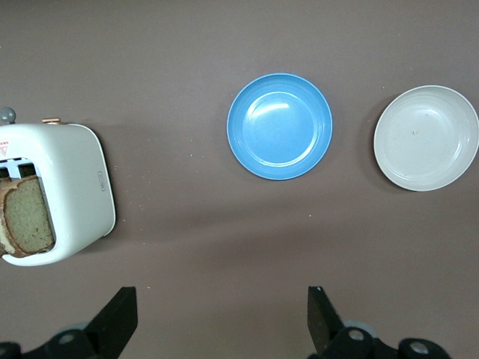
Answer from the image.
What are the coordinates, in centimeters, of the toaster in a camera-centered frame with axes x right, y up, z forward?
Answer: (-28.4, 4.8, 44.3)
